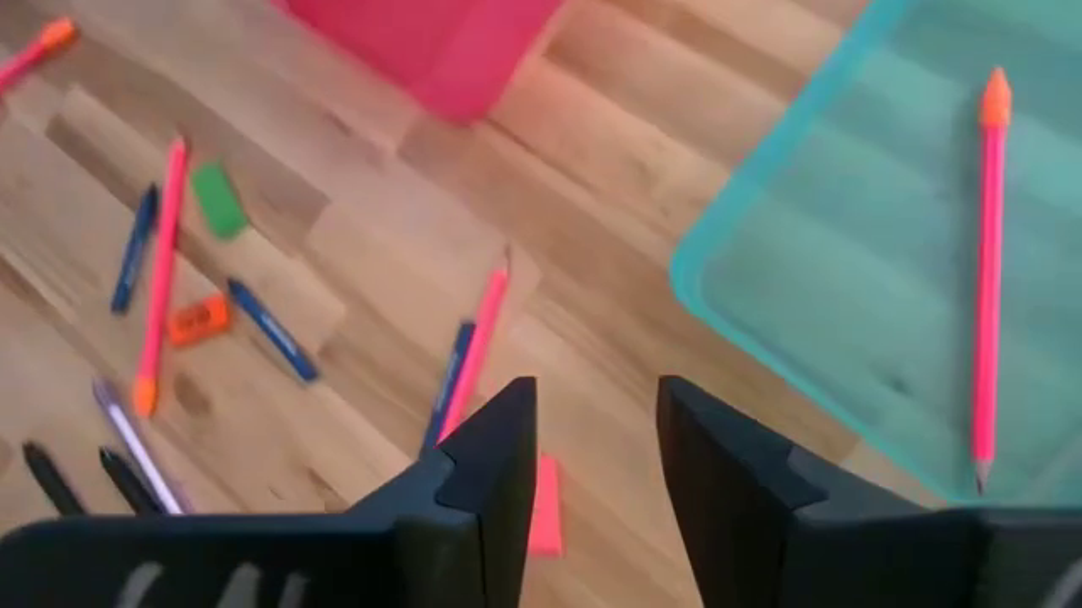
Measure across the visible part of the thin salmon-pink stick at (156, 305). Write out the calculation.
Actual span ~ 18.3 cm
Edges: (142, 416), (179, 140)
Span in the image = sqrt((179 - 142)**2 + (416 - 140)**2) = 278 px
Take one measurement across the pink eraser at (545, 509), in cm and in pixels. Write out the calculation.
Actual span ~ 5.1 cm
Edges: (545, 455), (545, 554)
Span in the image = 554 - 455 = 99 px
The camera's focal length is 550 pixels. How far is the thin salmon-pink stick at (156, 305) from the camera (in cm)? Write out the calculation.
Depth = focal length * actual span / span in the image = 550 * 18.3 / 278 = 36.2 cm
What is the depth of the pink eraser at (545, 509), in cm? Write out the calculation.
Depth = focal length * actual span / span in the image = 550 * 5.1 / 99 = 28.3 cm
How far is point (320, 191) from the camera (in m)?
0.338
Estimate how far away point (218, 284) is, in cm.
34.9
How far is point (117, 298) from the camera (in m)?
0.364
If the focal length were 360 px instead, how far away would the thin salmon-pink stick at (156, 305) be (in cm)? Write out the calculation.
Depth = focal length * actual span / span in the image = 360 * 18.3 / 278 = 23.7 cm
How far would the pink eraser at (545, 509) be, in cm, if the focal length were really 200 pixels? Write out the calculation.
Depth = focal length * actual span / span in the image = 200 * 5.1 / 99 = 10.3 cm
